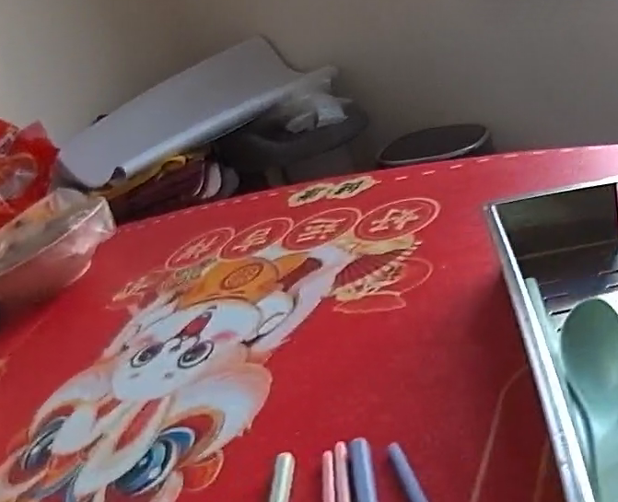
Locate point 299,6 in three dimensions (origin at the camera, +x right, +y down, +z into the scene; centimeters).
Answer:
(-4.0, -59.6, 129.8)

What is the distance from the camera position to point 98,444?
326 millimetres

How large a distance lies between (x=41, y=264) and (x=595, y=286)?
566 millimetres

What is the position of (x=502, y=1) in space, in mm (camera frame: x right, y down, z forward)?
(383, -555, 1094)

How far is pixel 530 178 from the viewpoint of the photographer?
469mm

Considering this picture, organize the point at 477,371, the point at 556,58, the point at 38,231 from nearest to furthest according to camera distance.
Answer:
the point at 477,371 < the point at 38,231 < the point at 556,58

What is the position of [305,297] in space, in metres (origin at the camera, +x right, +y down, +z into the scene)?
(-0.003, 0.032, 0.402)

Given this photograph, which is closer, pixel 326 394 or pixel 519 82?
pixel 326 394

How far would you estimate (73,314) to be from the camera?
0.56m

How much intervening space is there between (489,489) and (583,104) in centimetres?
112.6

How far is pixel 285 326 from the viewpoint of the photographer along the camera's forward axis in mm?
372

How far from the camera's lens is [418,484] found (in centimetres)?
20.7

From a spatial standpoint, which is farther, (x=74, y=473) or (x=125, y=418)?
(x=125, y=418)

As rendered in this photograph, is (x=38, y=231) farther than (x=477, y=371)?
Yes

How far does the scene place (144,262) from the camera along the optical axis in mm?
626

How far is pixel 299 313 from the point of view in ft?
1.25

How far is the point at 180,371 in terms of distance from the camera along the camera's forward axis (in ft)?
1.21

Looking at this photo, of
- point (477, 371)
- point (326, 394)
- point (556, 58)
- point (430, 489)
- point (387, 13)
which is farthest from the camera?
point (387, 13)

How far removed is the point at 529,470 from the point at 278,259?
0.32m

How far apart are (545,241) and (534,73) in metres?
0.94

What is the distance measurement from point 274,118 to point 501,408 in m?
1.02

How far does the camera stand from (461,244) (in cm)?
39.4

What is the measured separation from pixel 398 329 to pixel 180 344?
0.17m
